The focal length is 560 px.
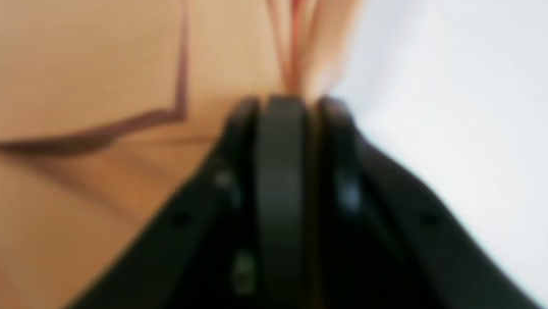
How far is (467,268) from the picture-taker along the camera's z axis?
70 millimetres

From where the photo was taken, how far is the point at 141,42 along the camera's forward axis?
0.14 m

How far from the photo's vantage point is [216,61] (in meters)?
0.13

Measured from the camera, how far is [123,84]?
0.448 feet

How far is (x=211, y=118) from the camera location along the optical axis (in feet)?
0.43

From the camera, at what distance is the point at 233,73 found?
129 mm

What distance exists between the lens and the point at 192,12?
13.3 cm
